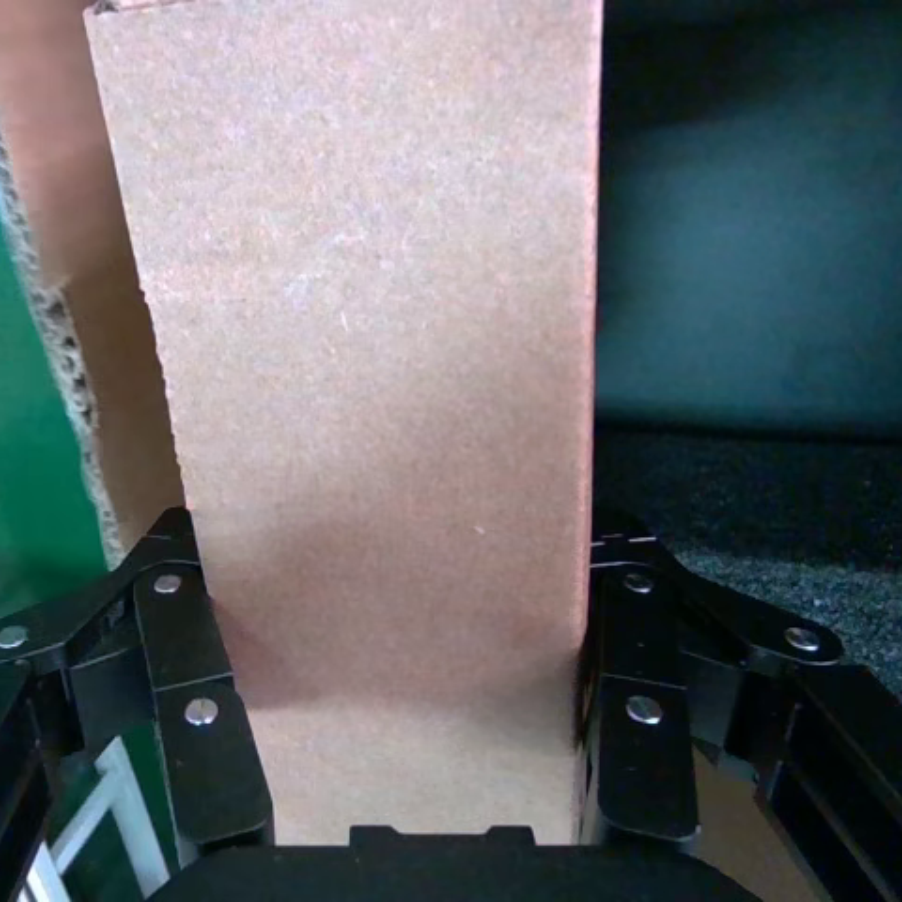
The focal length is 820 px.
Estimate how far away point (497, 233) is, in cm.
9.8
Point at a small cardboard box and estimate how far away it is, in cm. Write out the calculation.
Position in the image: (371, 376)
Endpoints: (171, 421), (590, 421)
Span in pixels = 590 - 171 = 419 px
Physical span ~ 5.7 cm
Depth = focal length * physical span / span in pixels = 820 * 5.7 / 419 = 11.2 cm
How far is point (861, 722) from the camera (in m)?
0.098
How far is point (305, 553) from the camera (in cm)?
12.1
